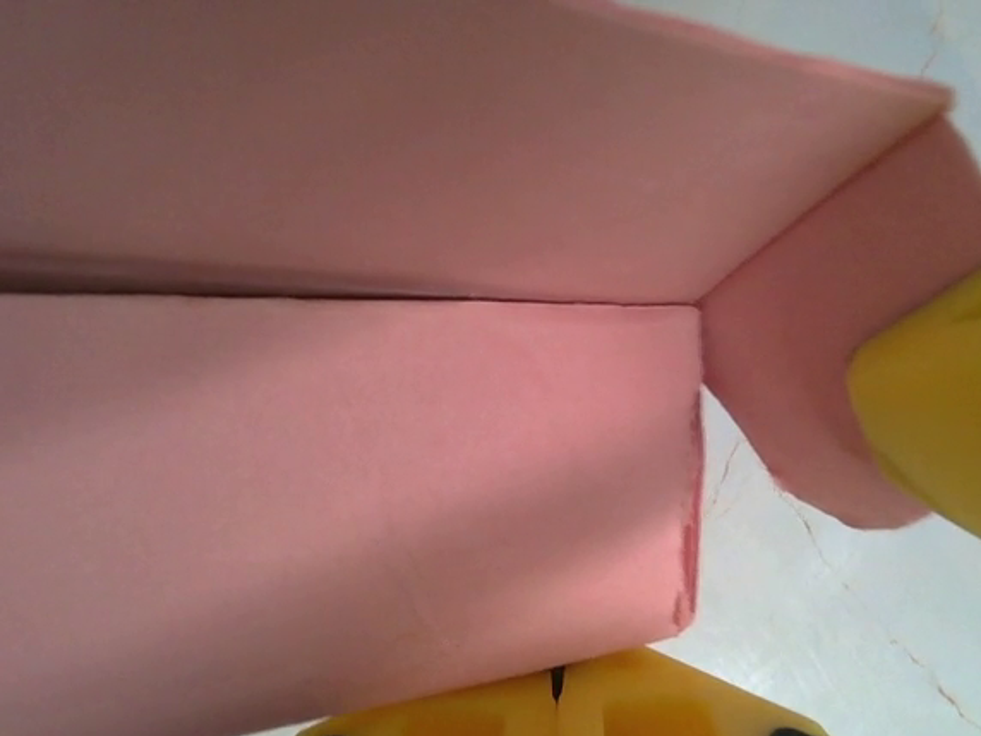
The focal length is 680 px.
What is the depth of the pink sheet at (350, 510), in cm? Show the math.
Actual span ≈ 3.7 cm
Edge pixels: (350, 304), (350, 709)
Span in pixels = 709 − 304 = 405 px
Distance = focal length × actual span ÷ span in pixels = 680 × 3.7 ÷ 405 = 6.2 cm
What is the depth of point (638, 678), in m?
0.074
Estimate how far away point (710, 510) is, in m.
0.202
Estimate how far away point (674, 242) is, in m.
0.063
